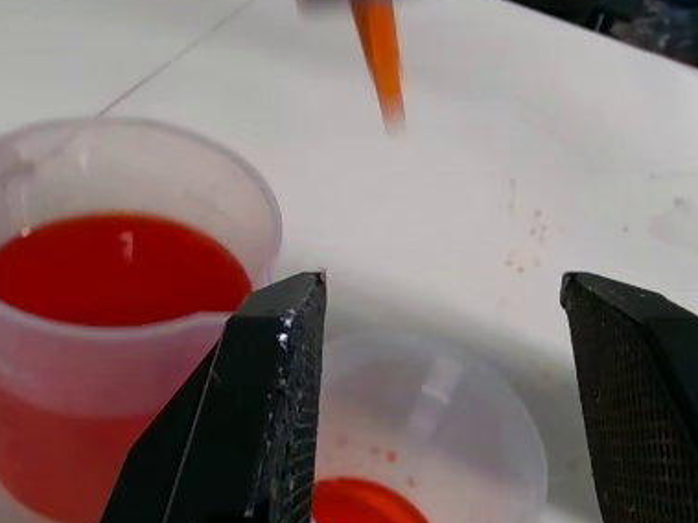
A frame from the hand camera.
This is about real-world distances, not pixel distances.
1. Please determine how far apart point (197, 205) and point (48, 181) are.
around 1.9 in
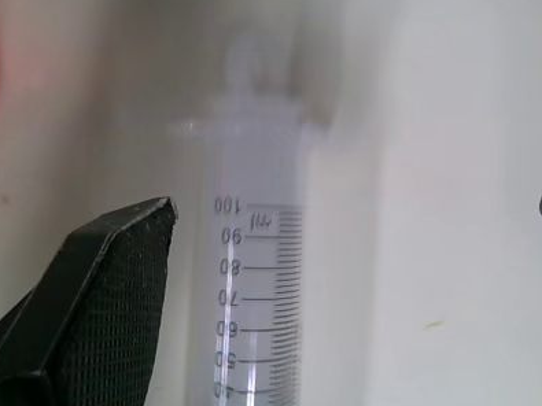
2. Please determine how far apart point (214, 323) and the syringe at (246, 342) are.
around 0.5 in
